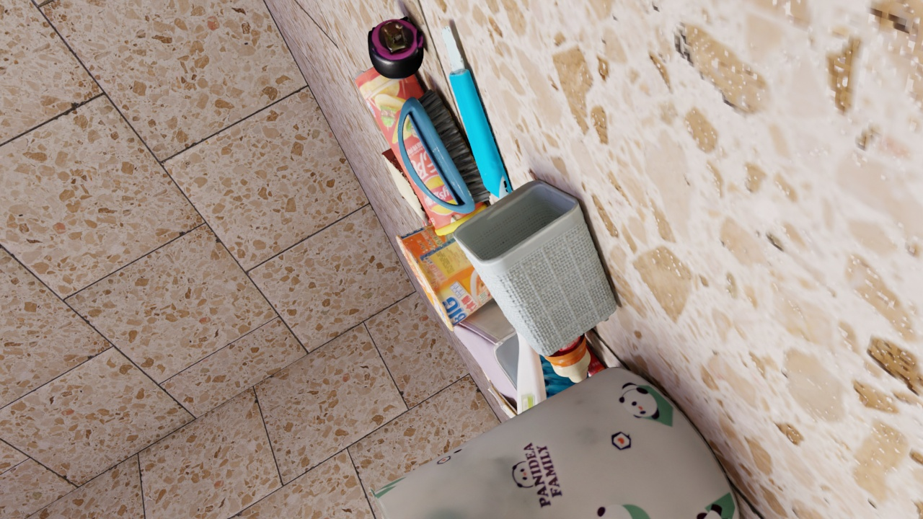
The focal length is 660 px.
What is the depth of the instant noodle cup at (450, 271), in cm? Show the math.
Edge pixels: (416, 230), (471, 314)
Physical size across the view ≈ 13.6 cm
Size in pixels = √((471 - 416)² + (314 - 230)²) = 100 px
Depth = focal length × physical size / size in pixels = 660 × 13.6 / 100 = 89.8 cm
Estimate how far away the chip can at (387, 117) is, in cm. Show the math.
Edge pixels: (369, 68), (455, 228)
Physical size across the view ≈ 22.0 cm
Size in pixels = √((455 - 369)² + (228 - 68)²) = 182 px
Depth = focal length × physical size / size in pixels = 660 × 22.0 / 182 = 79.8 cm
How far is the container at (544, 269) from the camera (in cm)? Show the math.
Edge pixels: (498, 200), (584, 333)
Physical size across the view ≈ 13.4 cm
Size in pixels = √((584 - 498)² + (333 - 200)²) = 158 px
Depth = focal length × physical size / size in pixels = 660 × 13.4 / 158 = 56.0 cm
